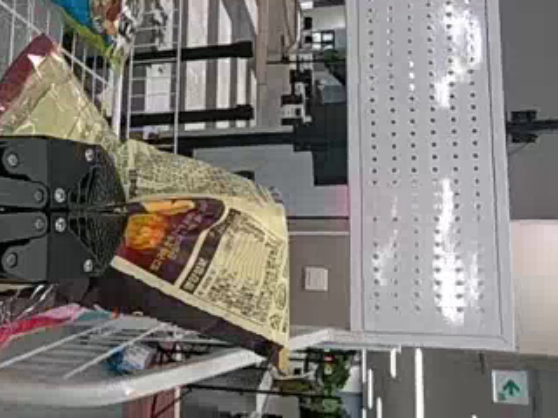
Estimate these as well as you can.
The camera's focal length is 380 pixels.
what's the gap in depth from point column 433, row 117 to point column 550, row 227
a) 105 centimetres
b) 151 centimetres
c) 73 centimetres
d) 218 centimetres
b) 151 centimetres
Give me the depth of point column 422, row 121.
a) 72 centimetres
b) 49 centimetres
b) 49 centimetres
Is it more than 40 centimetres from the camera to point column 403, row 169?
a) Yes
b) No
a) Yes
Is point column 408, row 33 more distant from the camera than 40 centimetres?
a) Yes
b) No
a) Yes
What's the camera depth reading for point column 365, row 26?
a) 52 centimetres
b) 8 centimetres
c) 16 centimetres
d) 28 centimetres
a) 52 centimetres
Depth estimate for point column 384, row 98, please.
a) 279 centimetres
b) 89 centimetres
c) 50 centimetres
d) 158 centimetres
c) 50 centimetres
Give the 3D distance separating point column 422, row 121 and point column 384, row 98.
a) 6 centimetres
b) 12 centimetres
a) 6 centimetres
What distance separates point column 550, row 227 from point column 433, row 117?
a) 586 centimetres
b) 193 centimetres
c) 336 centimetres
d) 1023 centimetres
b) 193 centimetres
